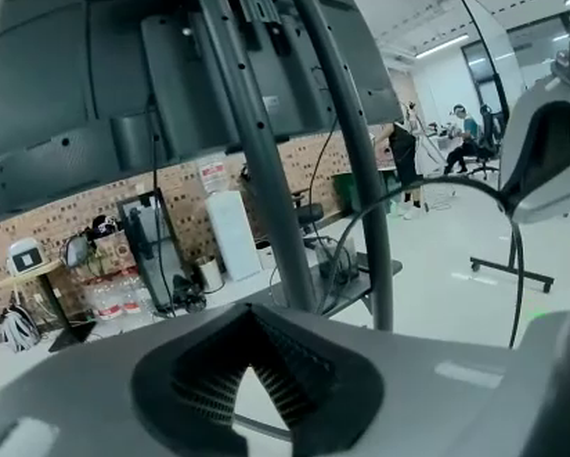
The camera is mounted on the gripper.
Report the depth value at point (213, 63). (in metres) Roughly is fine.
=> 0.3
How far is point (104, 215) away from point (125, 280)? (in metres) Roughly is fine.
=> 0.6
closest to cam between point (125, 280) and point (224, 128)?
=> point (224, 128)
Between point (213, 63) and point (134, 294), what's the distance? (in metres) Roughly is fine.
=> 1.8
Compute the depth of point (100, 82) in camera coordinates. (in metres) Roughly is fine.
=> 0.2
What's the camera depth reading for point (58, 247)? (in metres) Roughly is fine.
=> 1.3
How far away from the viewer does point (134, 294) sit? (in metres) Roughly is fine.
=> 1.4
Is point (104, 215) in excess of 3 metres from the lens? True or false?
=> false
